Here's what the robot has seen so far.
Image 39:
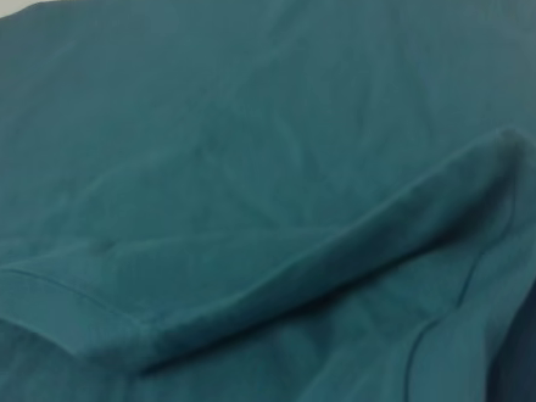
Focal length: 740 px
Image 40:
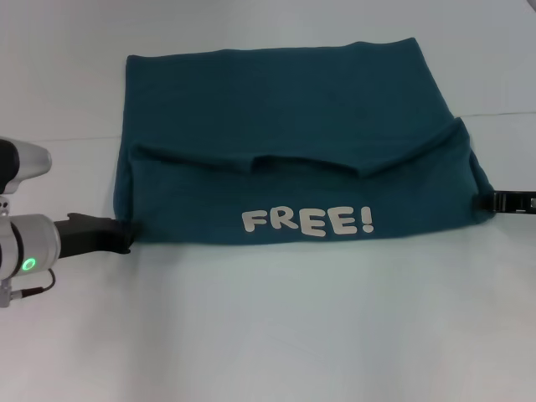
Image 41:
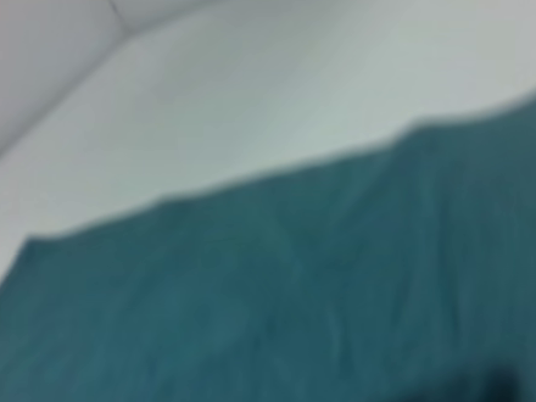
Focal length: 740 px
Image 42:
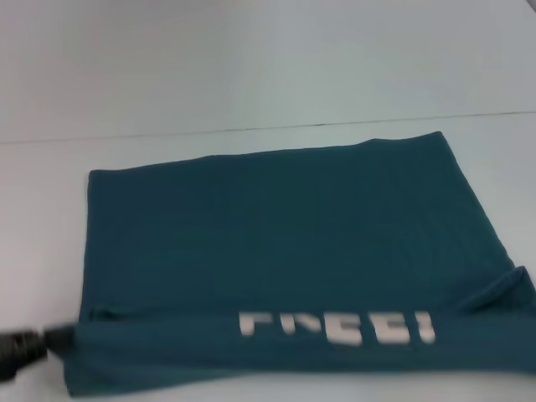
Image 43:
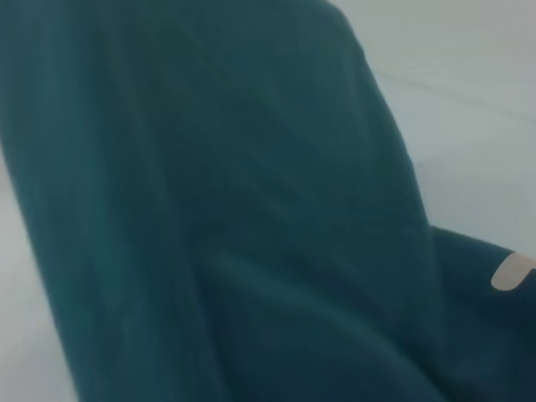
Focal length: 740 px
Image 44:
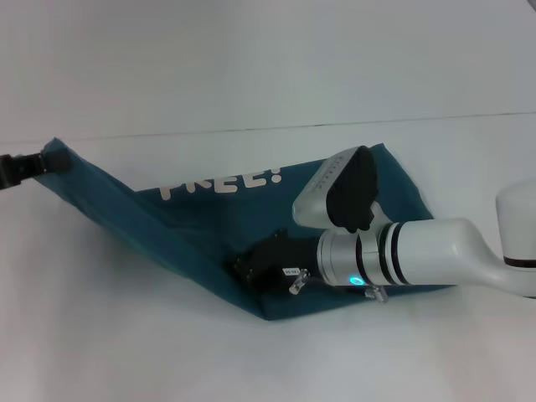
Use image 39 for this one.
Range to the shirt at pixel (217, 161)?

The shirt at pixel (217, 161) sits 38.6 cm from the camera.

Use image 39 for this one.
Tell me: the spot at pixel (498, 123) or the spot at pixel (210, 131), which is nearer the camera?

Between the spot at pixel (498, 123) and the spot at pixel (210, 131), the one that comes first in depth is the spot at pixel (498, 123).

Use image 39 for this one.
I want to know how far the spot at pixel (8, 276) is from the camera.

The spot at pixel (8, 276) lies at roughly 37.0 cm from the camera.

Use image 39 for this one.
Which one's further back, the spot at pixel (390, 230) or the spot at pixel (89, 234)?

For the spot at pixel (390, 230) versus the spot at pixel (89, 234), the deeper object is the spot at pixel (89, 234).

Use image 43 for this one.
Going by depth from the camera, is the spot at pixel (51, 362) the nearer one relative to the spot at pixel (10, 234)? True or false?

true

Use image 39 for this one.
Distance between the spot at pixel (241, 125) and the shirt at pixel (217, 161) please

Going straight from the spot at pixel (241, 125) to the shirt at pixel (217, 161) covers 2.8 cm.

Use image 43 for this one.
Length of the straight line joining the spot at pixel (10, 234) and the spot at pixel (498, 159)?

Going straight from the spot at pixel (10, 234) to the spot at pixel (498, 159) covers 27.7 cm.

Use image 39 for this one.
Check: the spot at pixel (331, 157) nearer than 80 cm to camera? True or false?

true

